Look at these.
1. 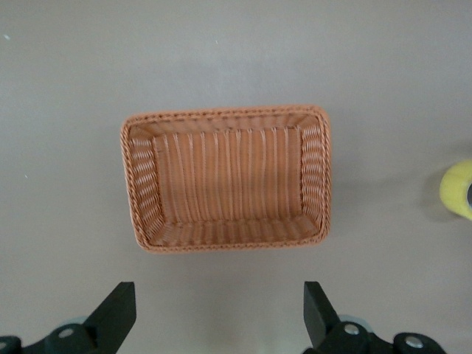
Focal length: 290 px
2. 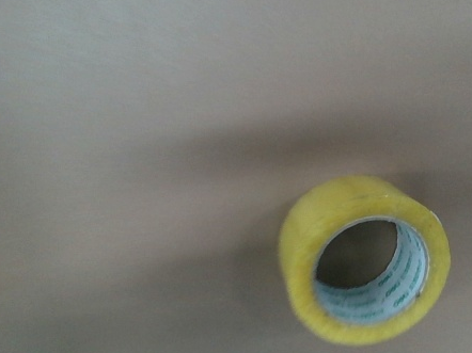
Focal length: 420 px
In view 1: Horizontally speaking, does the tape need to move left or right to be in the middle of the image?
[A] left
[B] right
A
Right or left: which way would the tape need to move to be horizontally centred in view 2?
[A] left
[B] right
A
